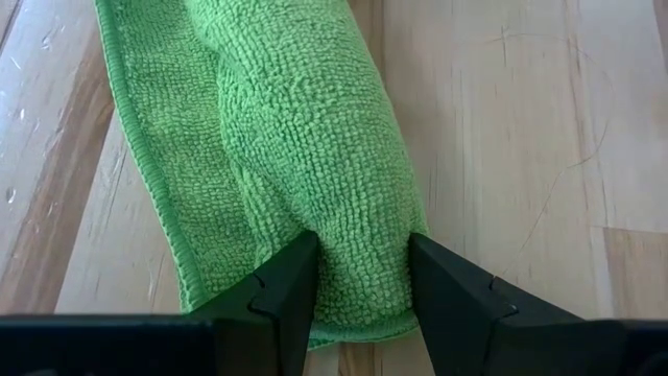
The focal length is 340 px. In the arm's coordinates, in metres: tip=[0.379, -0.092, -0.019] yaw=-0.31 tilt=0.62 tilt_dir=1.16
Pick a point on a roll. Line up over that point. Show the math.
Roll: pixel (314, 157)
Going straight down, the gripper lands at: (368, 250)
Error right in the picture ≈ -0.018 m
Error up in the picture ≈ 0.027 m
Picture right, in the arm's axes = (cos(yaw), sin(yaw)) = (cos(-0.31), sin(-0.31)) = (0.952, -0.305)
Picture up, in the arm's axes = (-sin(yaw), cos(yaw)) = (0.305, 0.952)
Move = error right × picture right + error up × picture up = -0.018 × (0.952, -0.305) + 0.027 × (0.305, 0.952) = (-0.009, 0.031) m
Target = tip + move = (0.379, -0.092) + (-0.009, 0.031) = (0.370, -0.061) m
Distance to move = √((-0.009)² + 0.031²) = 0.032 m
Lined up before moving (within 0.02 m)? 0.032 ≥ 0.02, so no
